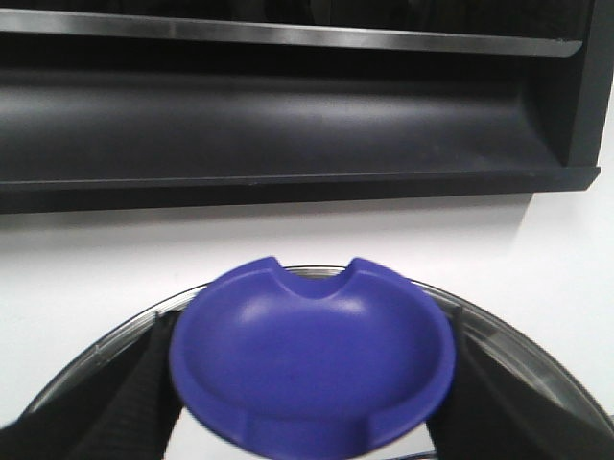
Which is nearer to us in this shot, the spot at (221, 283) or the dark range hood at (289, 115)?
The spot at (221, 283) is closer.
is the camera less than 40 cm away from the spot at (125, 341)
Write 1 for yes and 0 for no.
1
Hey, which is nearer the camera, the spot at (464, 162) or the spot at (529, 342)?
The spot at (529, 342) is nearer.
